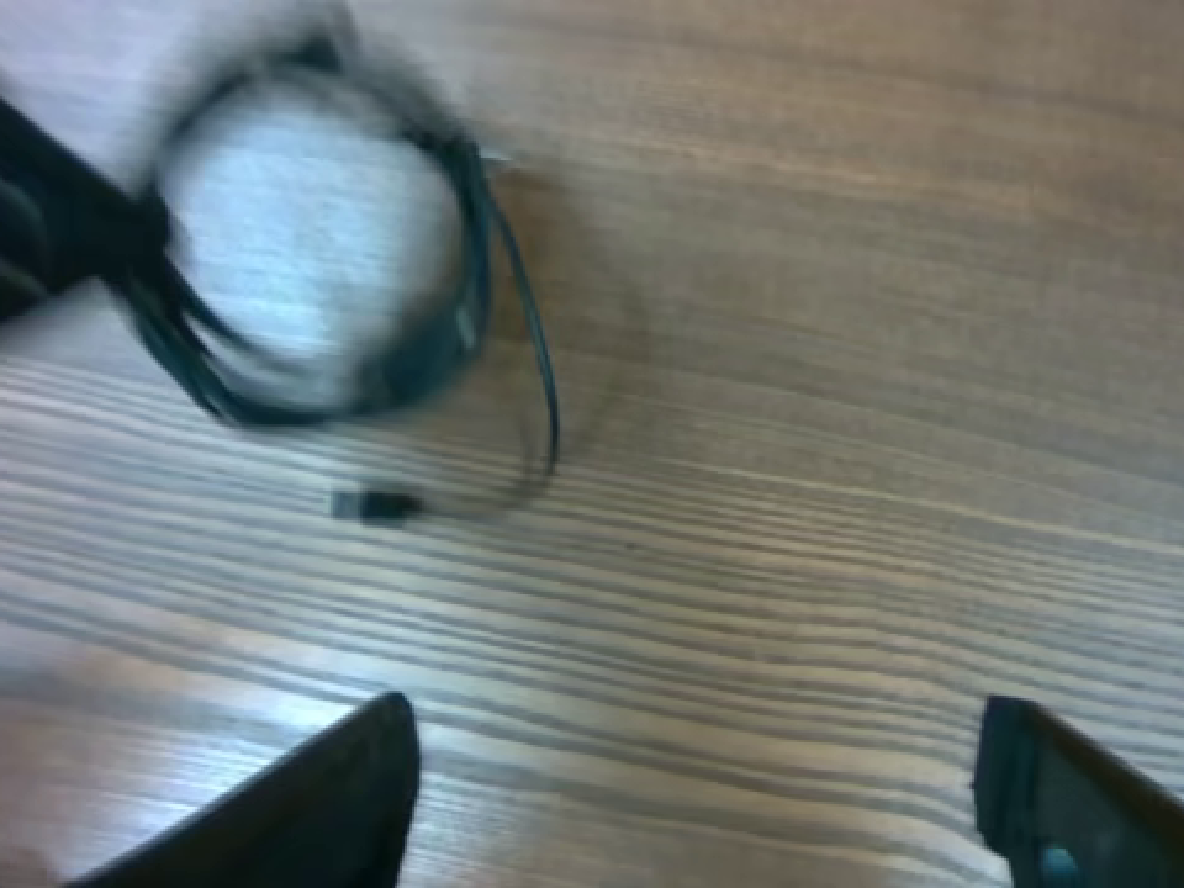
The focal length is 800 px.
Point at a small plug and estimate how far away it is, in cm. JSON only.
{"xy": [373, 509], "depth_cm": 33.9}
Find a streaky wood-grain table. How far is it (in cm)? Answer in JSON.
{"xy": [1039, 373], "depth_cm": 32.2}
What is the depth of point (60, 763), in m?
0.35
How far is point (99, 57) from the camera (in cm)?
35.1
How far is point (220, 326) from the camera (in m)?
0.34
